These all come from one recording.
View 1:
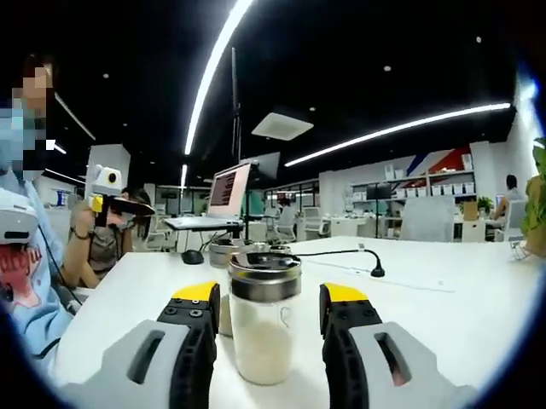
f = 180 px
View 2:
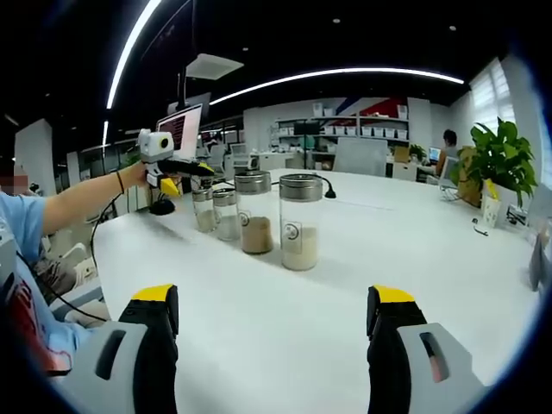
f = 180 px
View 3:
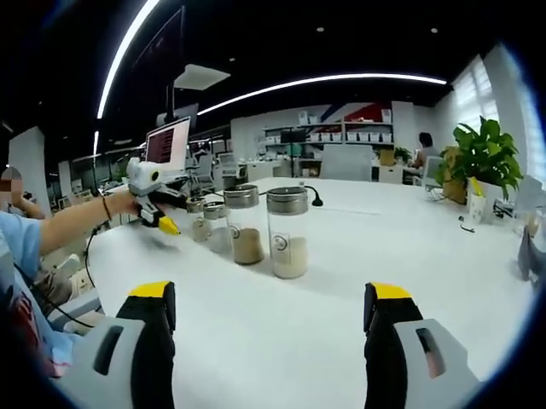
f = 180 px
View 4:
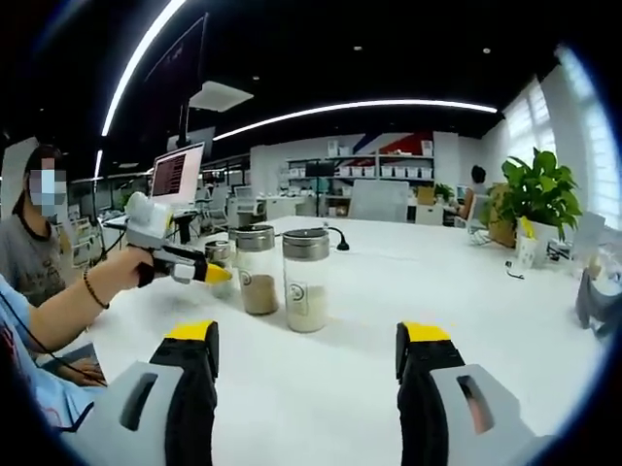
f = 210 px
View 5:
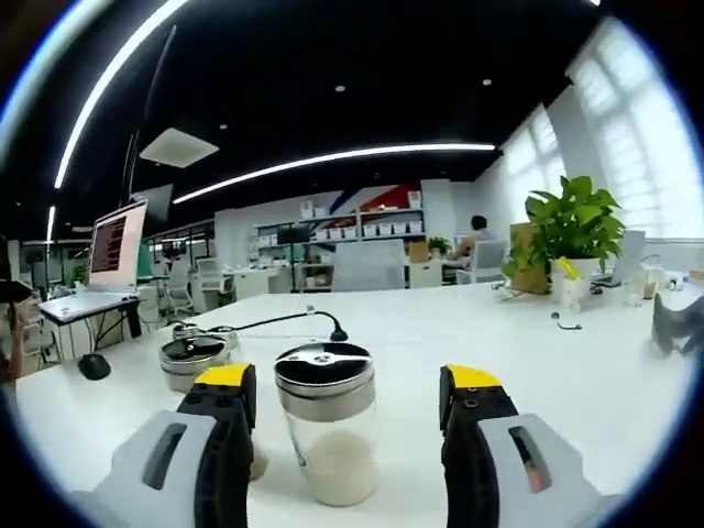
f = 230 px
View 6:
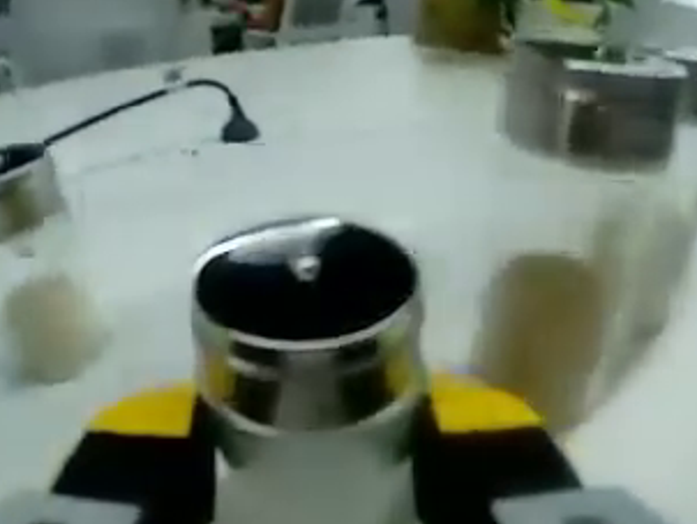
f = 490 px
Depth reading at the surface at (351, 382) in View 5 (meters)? 0.096 meters.
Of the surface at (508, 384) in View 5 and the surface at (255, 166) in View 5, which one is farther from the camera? The surface at (255, 166) in View 5 sits farther back.
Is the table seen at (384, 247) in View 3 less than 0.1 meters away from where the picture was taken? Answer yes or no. No
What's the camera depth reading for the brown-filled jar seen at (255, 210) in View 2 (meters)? About 0.257 meters from the camera.
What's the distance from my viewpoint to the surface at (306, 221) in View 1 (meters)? It's 4.008 meters away.
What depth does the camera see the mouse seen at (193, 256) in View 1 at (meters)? About 0.496 meters from the camera.
